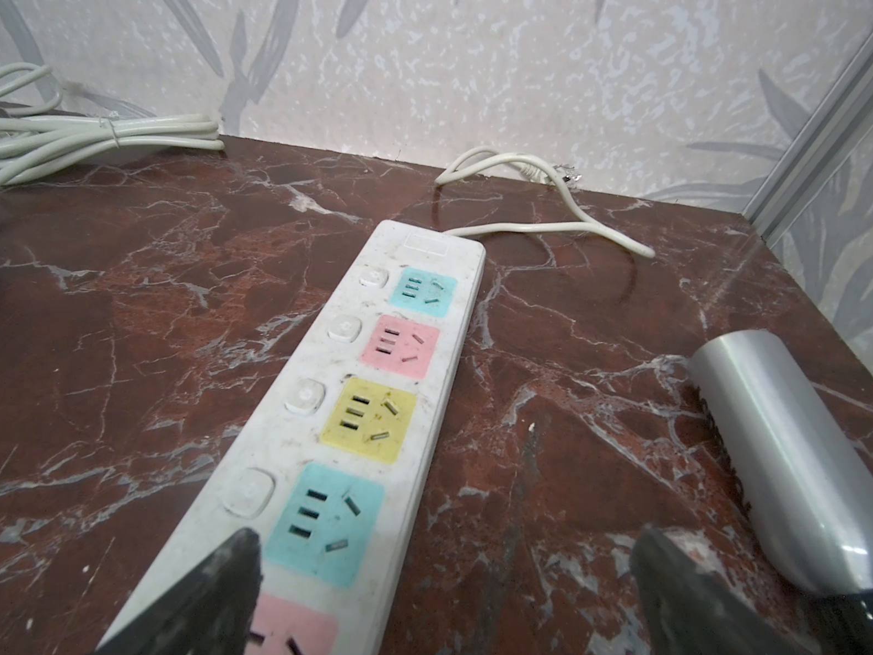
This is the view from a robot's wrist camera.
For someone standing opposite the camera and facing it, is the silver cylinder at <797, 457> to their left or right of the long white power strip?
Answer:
left
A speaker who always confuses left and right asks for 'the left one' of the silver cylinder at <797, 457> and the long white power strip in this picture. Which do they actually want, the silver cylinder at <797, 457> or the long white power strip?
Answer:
the silver cylinder
